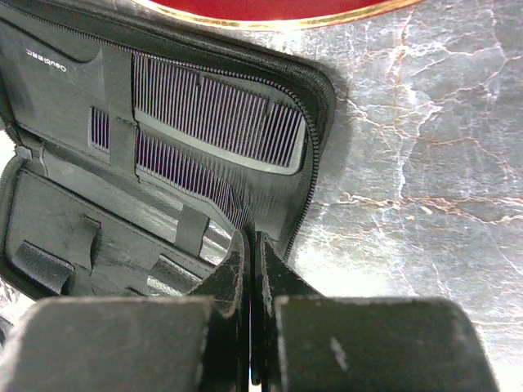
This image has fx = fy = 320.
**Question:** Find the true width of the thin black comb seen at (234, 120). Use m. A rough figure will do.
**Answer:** 0.03 meters

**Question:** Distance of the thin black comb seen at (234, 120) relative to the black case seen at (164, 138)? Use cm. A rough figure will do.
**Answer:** 4 centimeters

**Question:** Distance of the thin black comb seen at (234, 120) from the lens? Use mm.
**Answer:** 146 millimeters

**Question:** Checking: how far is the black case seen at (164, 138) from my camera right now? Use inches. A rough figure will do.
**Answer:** 7 inches

